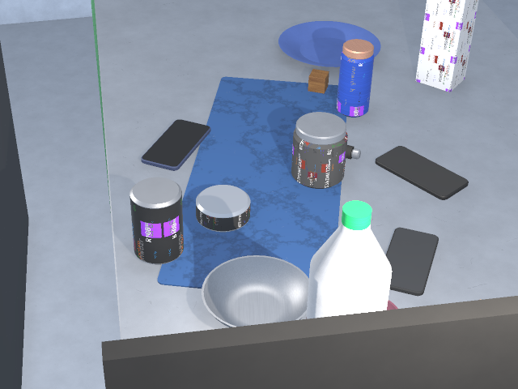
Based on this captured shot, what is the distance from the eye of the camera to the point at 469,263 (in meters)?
1.337

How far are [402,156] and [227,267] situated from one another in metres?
0.443

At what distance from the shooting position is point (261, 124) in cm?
164.1

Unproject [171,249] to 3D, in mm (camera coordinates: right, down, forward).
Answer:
(-126, 79, 1304)

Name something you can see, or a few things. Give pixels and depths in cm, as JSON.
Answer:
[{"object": "jar", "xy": [355, 78], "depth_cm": 161.3}, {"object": "phone", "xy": [176, 145], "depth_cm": 156.2}]

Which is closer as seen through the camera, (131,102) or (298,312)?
(298,312)

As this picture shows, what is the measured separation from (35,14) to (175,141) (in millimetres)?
2482

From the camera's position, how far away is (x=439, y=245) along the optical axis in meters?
1.370

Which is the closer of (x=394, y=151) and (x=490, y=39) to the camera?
(x=394, y=151)

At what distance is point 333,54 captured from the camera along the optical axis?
1868 millimetres

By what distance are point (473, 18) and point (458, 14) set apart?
0.067 meters

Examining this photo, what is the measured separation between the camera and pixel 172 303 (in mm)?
1253

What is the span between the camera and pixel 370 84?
1639 mm

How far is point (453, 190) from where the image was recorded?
4.842 feet

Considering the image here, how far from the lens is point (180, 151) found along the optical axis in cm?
154.8

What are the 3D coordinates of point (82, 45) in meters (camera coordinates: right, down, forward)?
(-0.718, -0.606, 3.666)

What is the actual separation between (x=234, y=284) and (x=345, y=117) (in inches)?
20.49

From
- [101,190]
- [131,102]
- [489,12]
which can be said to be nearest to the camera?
[131,102]
